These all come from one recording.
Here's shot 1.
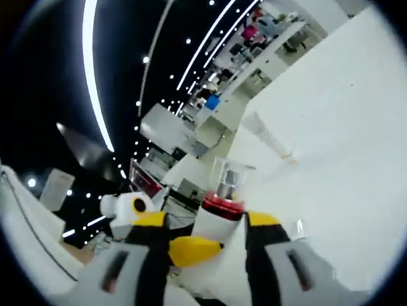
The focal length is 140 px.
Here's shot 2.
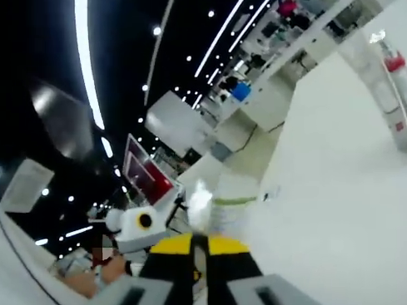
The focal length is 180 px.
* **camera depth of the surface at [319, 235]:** 0.21 metres.
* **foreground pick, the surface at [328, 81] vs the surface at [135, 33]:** The surface at [328, 81].
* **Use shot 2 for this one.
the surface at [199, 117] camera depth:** 4.84 metres.
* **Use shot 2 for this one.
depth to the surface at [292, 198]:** 0.35 metres.
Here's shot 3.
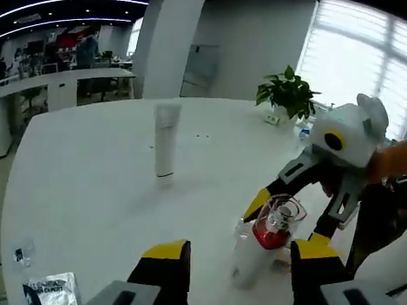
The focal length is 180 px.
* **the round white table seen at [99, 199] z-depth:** 0.32 metres.
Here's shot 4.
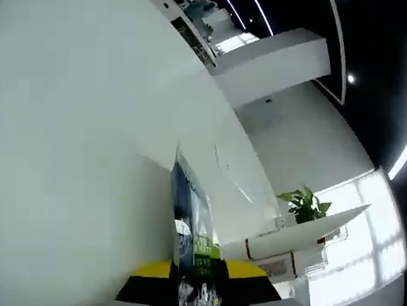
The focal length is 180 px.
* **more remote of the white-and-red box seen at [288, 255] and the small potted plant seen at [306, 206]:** The small potted plant.
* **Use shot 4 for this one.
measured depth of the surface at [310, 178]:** 2.20 metres.
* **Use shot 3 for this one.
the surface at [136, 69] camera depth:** 2.58 metres.
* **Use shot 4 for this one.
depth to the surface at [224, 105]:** 0.69 metres.
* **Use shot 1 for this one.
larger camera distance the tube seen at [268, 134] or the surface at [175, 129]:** The surface at [175, 129].
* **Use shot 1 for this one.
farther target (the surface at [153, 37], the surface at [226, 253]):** The surface at [153, 37].
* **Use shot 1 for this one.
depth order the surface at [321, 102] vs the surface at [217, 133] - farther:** The surface at [217, 133].
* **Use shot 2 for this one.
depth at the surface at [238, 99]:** 2.92 metres.
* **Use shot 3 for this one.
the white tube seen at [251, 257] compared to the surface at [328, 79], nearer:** The white tube seen at [251, 257].
